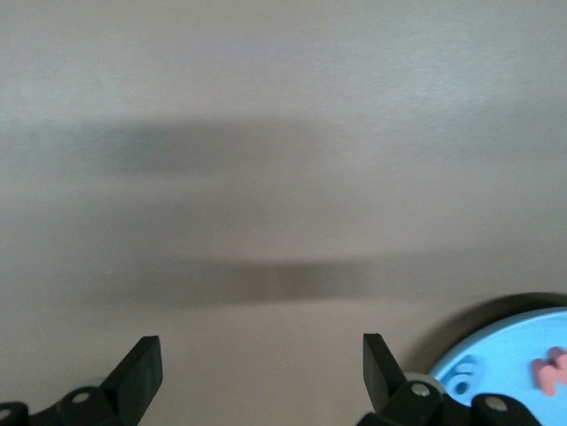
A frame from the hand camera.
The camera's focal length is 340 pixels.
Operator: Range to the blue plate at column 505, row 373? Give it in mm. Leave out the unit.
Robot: 237
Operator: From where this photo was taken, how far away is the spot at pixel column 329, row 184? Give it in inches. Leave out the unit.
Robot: 8.3
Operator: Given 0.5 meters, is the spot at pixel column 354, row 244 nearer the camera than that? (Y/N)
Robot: Y
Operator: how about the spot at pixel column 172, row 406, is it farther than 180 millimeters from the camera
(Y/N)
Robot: Y
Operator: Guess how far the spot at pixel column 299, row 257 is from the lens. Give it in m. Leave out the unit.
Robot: 0.224
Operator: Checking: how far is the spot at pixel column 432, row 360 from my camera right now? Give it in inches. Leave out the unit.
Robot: 9.5
